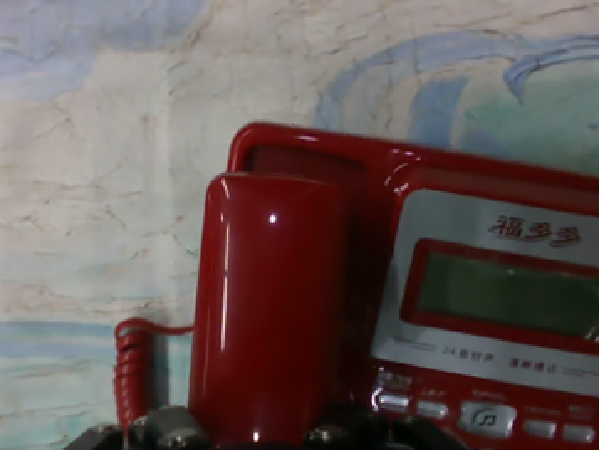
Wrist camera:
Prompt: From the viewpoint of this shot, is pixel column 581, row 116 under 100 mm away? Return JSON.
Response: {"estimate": false}

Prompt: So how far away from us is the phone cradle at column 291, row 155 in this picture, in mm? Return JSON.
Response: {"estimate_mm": 273}

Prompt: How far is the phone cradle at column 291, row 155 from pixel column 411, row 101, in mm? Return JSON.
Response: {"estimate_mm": 73}

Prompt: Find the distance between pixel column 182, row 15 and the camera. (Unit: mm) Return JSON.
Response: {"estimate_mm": 313}

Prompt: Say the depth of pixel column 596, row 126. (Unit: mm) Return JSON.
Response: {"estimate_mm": 321}

